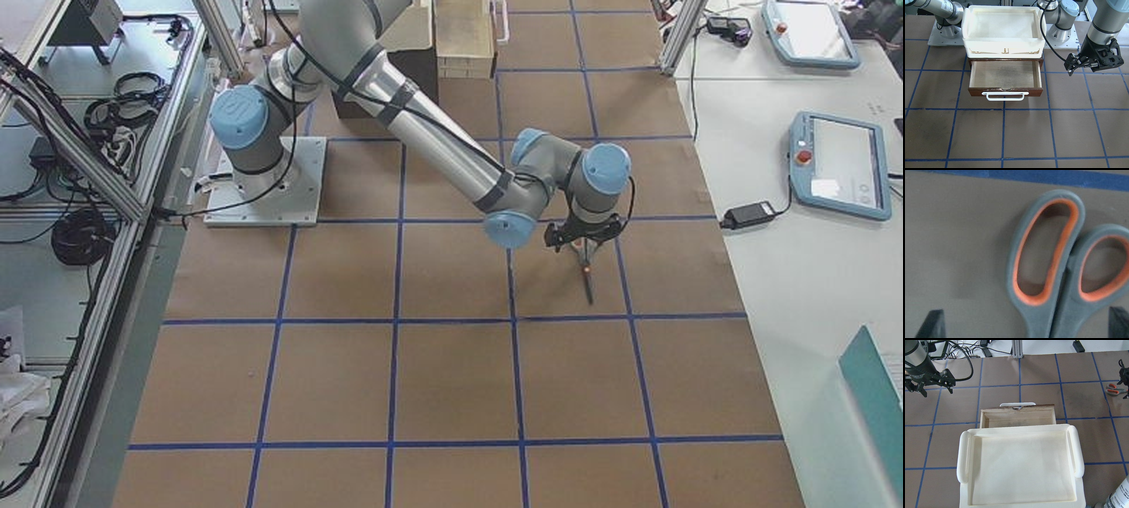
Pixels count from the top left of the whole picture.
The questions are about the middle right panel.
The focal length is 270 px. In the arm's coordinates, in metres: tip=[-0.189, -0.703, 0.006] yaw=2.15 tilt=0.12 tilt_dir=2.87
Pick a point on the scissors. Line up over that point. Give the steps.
Scissors: at (1067, 270)
Going straight down, the gripper lands at: (1023, 312)
Error right in the image ≈ 0.027 m
Error up in the image ≈ 0.025 m
Image right, in the arm's axes = (cos(yaw), sin(yaw)) = (cos(2.15), sin(2.15)) = (-0.547, 0.837)
Image up, in the arm's axes = (-sin(yaw), cos(yaw)) = (-0.837, -0.547)
Move = error right × image right + error up × image up = 0.027 × (-0.547, 0.837) + 0.025 × (-0.837, -0.547) = (-0.036, 0.009) m
New position = tip + move = (-0.189, -0.703) + (-0.036, 0.009) = (-0.225, -0.694) m
Length of the move = √((-0.036)² + 0.009²) = 0.037 m
Lined up to begin with (within 0.02 m)? 0.037 ≥ 0.02, so no
